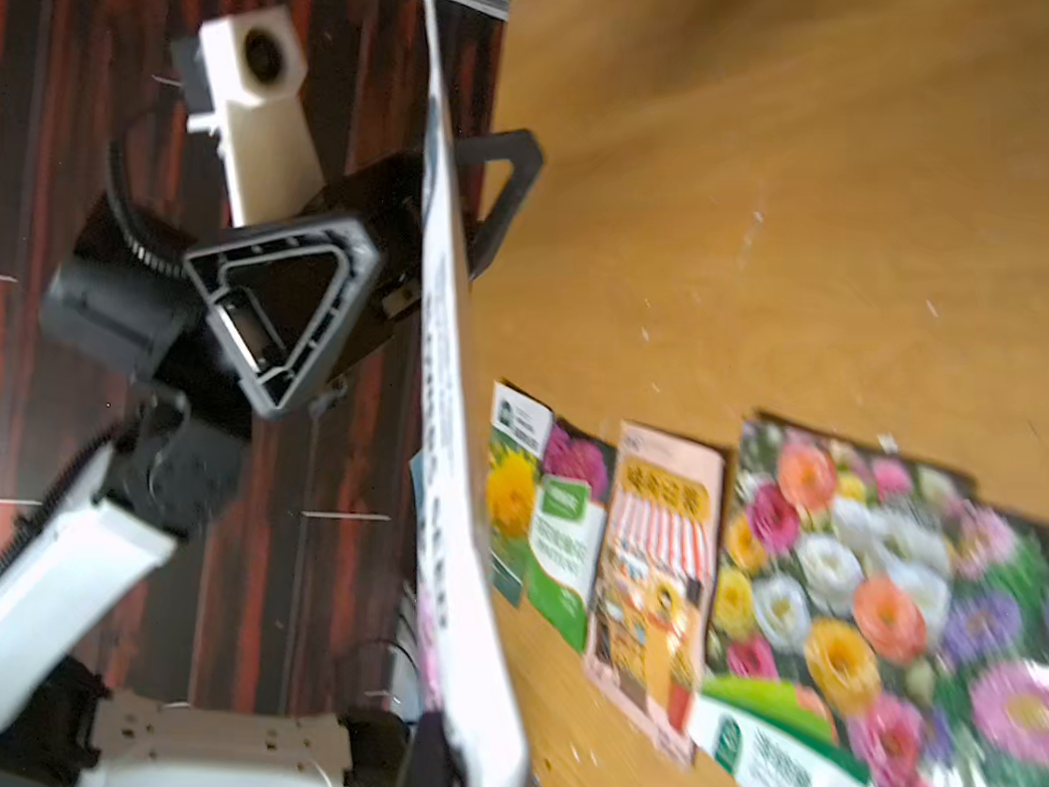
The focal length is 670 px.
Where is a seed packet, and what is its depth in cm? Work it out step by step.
Location: (659, 543)
Edge pixels: (636, 722), (671, 435)
Apparent size = sqrt((671 - 636)^2 + (722 - 435)^2) = 289 px
True size: about 17.4 cm
Distance from the camera = focal length * true size / apparent size = 670 * 17.4 / 289 = 40.3 cm
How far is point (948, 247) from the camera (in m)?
0.281
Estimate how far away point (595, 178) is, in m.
0.556
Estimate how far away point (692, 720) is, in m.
0.386
